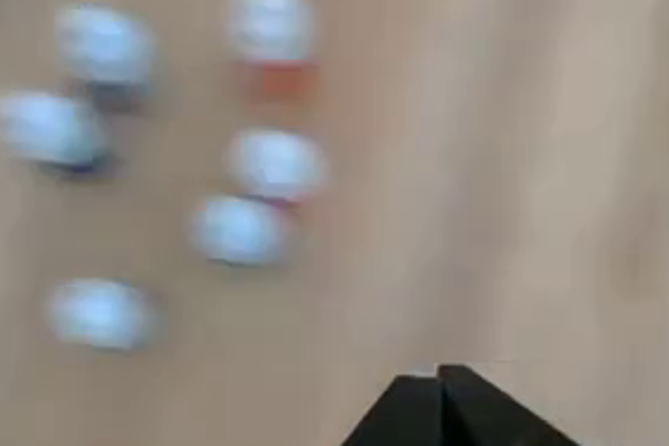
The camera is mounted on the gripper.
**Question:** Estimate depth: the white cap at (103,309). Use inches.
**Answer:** It's 8.4 in away.

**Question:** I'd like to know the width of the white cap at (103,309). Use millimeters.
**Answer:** About 19 mm across.

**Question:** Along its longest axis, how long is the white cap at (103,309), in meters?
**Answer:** close to 0.030 m

